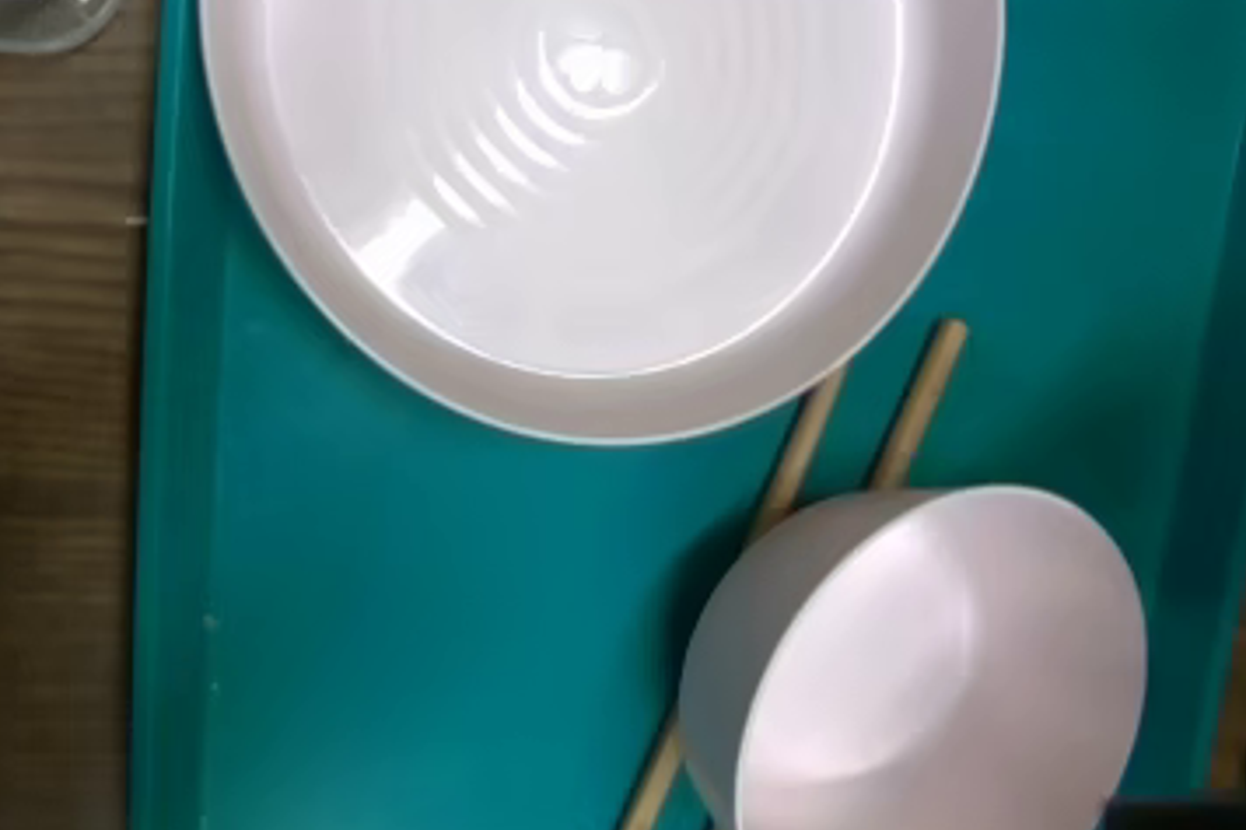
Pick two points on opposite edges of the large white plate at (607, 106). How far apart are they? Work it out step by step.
Real span ≈ 17.4 cm
Edges: (236, 166), (974, 166)
Span in the image = 974 - 236 = 738 px
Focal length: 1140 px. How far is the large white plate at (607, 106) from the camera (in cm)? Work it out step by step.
Depth = focal length * real span / span in the image = 1140 * 17.4 / 738 = 26.9 cm
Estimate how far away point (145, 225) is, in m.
0.26
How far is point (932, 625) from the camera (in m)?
0.32
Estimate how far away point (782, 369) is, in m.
0.28
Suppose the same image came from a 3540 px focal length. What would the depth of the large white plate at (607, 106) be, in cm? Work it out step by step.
Depth = focal length * real span / span in the image = 3540 * 17.4 / 738 = 83.5 cm
